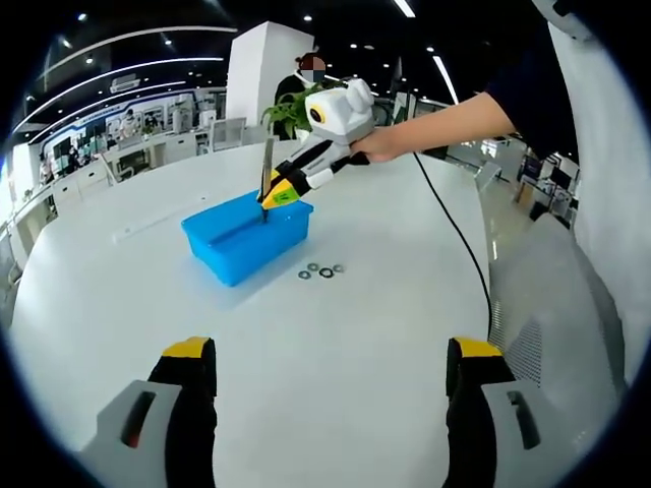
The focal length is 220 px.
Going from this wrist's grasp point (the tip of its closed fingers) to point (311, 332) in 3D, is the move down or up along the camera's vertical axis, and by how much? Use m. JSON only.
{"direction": "down", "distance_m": 0.029}

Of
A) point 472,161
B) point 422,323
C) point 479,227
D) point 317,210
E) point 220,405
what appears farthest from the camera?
point 472,161

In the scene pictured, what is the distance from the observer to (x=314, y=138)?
28.3 cm

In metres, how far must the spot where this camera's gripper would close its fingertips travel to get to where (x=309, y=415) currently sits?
0.081

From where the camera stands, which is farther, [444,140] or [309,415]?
[444,140]

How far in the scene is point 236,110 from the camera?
107.14 inches

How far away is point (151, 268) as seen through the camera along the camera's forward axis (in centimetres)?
23.3

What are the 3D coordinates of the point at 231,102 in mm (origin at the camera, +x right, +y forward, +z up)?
(-1627, 2708, 2373)

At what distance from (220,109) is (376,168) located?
210.49 inches

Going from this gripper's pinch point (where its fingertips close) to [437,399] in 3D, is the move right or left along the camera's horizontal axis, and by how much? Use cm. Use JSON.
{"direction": "right", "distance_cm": 9.7}

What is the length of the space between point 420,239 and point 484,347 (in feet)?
1.037

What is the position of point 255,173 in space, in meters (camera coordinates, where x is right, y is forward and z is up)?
(-0.229, 0.616, 0.224)

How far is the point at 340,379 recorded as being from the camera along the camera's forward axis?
161 mm

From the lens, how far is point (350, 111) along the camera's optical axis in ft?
0.726

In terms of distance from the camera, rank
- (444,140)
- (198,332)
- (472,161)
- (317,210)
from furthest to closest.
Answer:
(472,161) > (317,210) > (444,140) > (198,332)

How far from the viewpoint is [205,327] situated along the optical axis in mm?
184

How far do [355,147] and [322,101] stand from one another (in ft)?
0.253

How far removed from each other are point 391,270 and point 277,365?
0.197 meters

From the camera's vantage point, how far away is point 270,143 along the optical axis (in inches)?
9.36

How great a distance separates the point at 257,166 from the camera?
690 mm

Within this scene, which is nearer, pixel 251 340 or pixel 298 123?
pixel 251 340

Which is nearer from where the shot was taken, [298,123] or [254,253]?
[254,253]

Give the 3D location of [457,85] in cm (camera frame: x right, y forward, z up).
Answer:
(299.8, 331.6, 374.4)

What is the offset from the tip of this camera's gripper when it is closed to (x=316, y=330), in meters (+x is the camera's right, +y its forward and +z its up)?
(-0.016, 0.088, -0.028)

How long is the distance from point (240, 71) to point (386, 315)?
380.0 cm

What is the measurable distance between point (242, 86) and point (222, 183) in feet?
10.367

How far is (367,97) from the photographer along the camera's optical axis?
20.5 cm
